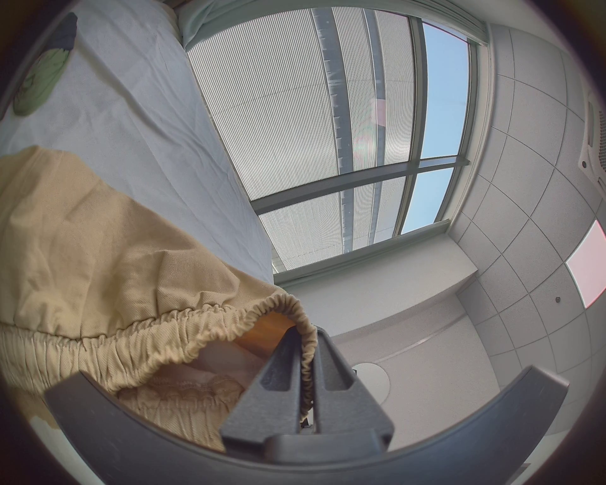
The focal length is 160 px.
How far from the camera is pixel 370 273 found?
6.317ft

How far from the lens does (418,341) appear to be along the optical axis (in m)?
1.864

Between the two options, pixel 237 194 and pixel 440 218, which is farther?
pixel 440 218

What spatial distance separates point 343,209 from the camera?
1574 millimetres

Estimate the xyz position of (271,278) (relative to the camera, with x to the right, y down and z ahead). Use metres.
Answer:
(-0.242, 0.271, 1.240)

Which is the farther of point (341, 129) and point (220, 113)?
point (341, 129)

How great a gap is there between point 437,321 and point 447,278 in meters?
0.836

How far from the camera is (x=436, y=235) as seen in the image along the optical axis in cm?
208.4

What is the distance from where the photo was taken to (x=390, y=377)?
1661mm

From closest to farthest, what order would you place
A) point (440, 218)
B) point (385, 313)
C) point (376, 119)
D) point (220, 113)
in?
point (220, 113)
point (376, 119)
point (385, 313)
point (440, 218)

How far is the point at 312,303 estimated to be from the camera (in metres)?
1.827

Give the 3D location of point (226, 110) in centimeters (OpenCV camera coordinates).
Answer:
(-48.7, -84.9, 81.0)

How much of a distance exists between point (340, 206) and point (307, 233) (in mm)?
433

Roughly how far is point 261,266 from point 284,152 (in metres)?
0.853

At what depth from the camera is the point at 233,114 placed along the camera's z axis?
2.758 ft

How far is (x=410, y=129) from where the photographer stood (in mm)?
1151

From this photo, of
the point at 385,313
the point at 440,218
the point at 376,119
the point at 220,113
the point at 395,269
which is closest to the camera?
the point at 220,113

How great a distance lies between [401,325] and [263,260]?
225.5cm

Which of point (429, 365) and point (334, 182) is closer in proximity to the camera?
point (334, 182)

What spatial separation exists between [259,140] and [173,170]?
81.1 cm

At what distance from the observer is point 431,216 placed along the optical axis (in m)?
2.070

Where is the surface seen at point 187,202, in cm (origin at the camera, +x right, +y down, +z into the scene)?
(-37.0, -12.8, 44.8)

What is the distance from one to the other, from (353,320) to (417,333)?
1.297m
